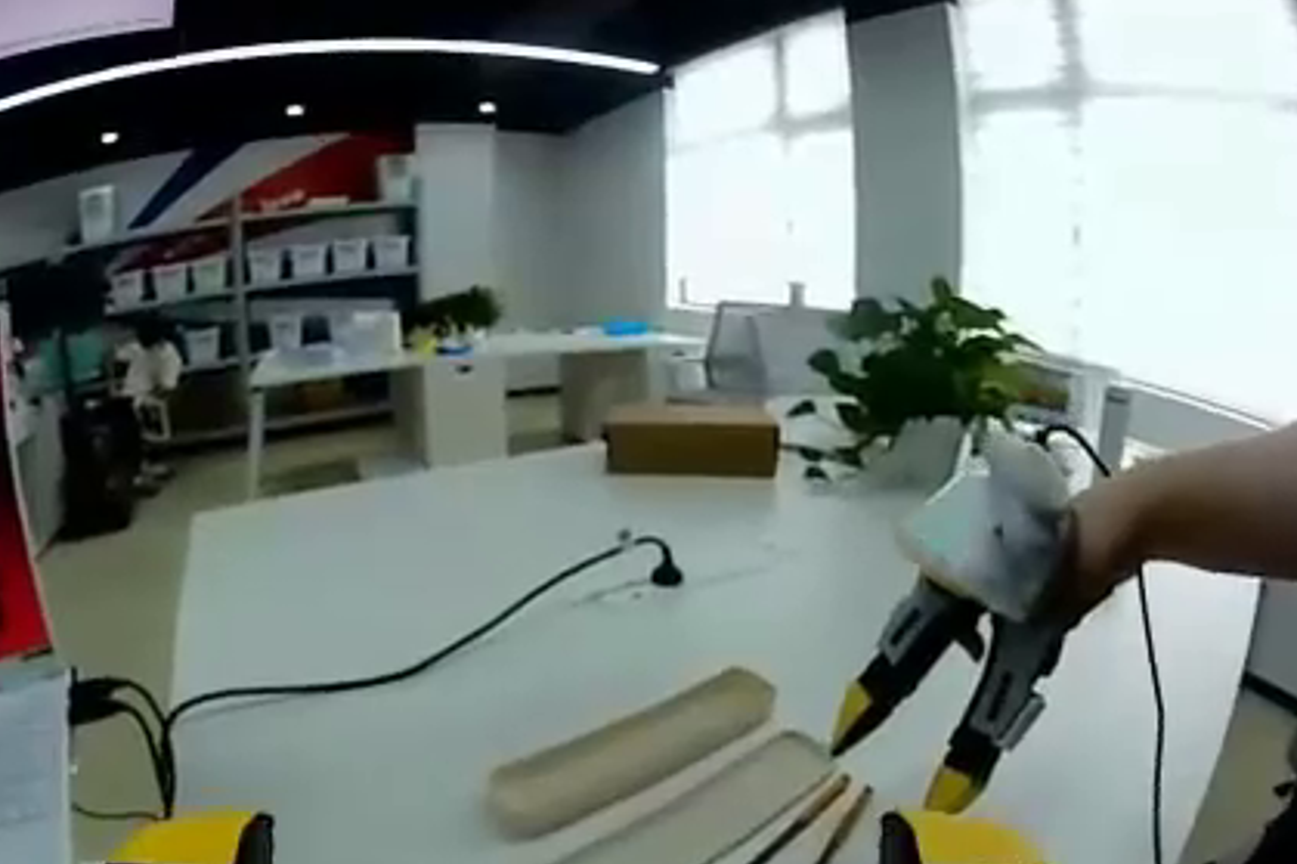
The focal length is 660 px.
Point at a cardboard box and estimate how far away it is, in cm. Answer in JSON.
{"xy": [654, 438], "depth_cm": 111.0}
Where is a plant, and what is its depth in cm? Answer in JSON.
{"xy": [927, 360], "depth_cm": 101.7}
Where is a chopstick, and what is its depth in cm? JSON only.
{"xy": [831, 791], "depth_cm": 41.9}
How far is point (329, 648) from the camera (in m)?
0.602
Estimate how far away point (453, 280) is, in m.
5.377
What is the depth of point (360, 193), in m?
5.010
